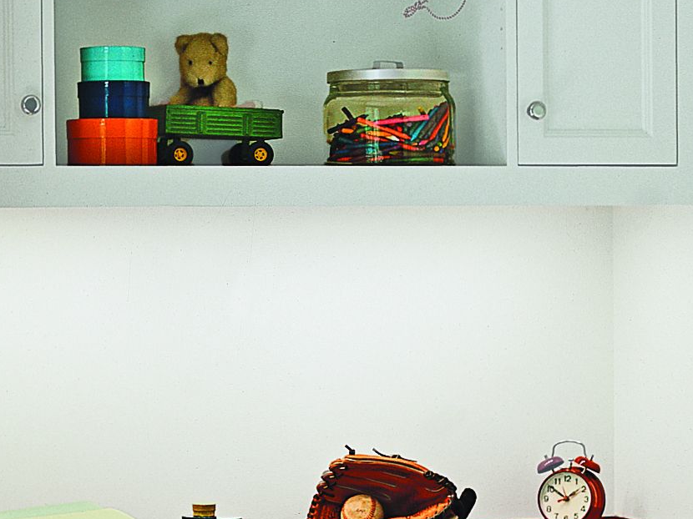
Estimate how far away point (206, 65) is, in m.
3.752
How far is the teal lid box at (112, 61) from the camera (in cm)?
357.0
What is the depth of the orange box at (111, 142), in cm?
356.6
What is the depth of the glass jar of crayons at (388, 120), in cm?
371.5
